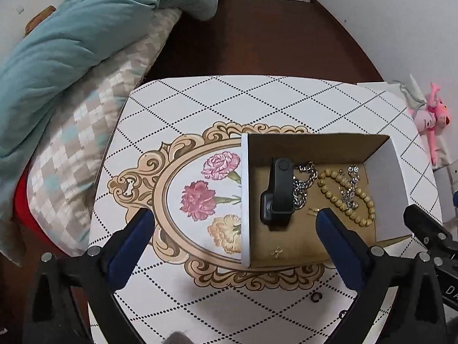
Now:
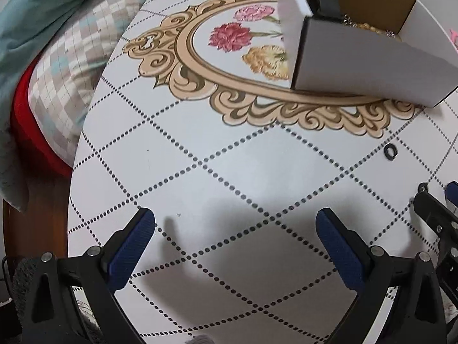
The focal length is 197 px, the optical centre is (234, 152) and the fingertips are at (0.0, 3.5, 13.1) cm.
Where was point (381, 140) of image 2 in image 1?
[310, 290]
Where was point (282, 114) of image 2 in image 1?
[235, 280]
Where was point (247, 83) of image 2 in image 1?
[211, 255]
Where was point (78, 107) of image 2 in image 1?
[77, 228]
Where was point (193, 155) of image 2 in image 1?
[177, 301]
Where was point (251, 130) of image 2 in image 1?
[213, 290]
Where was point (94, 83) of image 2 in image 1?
[87, 203]
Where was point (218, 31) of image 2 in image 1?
[188, 193]
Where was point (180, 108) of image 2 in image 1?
[163, 268]
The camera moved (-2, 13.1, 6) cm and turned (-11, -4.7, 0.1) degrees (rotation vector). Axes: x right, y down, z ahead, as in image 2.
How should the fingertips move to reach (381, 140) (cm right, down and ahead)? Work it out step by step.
Match in image 1: (310, 290)
Lens distortion: too large to triangulate
Depth ≈ 12.8 cm
Right of the camera ≈ 12.1 cm
Down from the camera ≈ -1.0 cm
Offset = (right, down, depth) - fingertips = (12.1, -1.0, 12.8) - (0.0, 3.5, 13.1) = (12.1, -4.5, -0.3) cm
Between the fingers? no
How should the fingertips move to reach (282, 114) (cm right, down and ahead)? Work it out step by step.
Match in image 1: (235, 280)
Lens distortion: too large to triangulate
Depth ≈ 14.3 cm
Right of the camera ≈ 3.7 cm
Down from the camera ≈ -2.8 cm
Offset = (right, down, depth) - fingertips = (3.7, -2.8, 14.3) - (0.0, 3.5, 13.1) = (3.7, -6.3, 1.2) cm
Between the fingers? no
